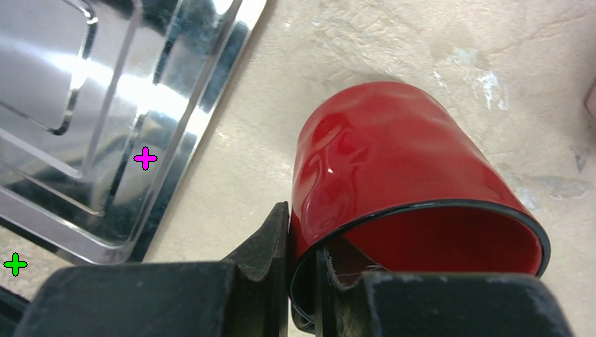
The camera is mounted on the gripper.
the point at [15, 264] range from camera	0.255 m.
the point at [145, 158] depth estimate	0.205 m.
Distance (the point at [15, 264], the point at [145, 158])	0.164 m.
